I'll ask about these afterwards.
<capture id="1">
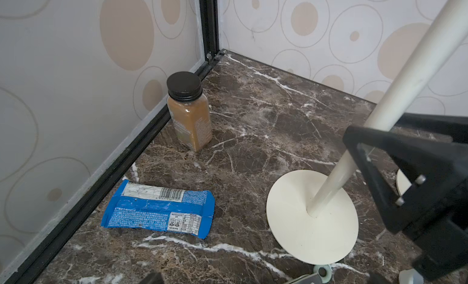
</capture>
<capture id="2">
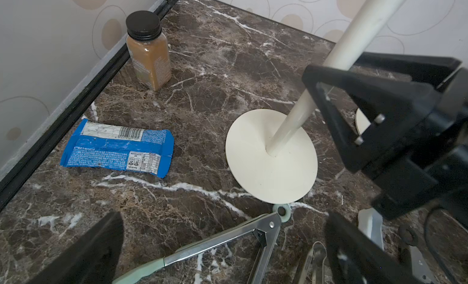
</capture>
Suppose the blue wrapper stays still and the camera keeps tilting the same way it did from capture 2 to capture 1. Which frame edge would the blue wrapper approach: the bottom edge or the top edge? the bottom edge
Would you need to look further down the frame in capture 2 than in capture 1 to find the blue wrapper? no
